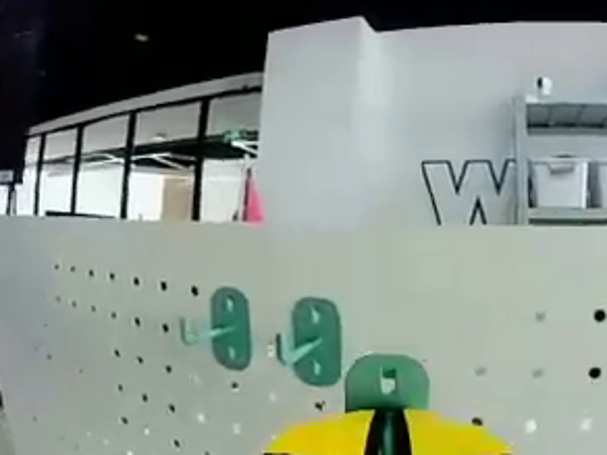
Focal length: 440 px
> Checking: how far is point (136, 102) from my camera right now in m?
4.44 m
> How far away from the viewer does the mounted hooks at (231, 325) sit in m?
0.23 m
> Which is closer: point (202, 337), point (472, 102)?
point (202, 337)
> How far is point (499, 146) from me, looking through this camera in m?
2.40 m
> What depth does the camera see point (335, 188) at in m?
2.63 m
